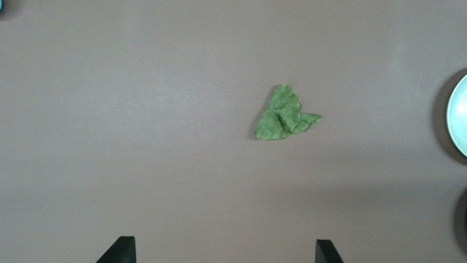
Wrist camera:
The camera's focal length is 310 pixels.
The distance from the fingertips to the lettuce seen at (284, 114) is 435mm.
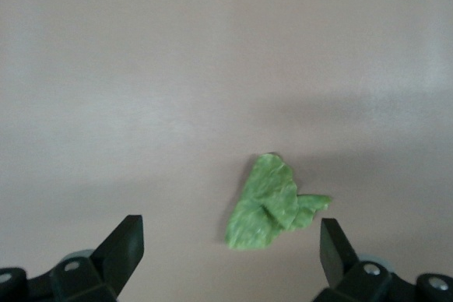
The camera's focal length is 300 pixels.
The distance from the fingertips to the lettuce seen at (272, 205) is 185mm.
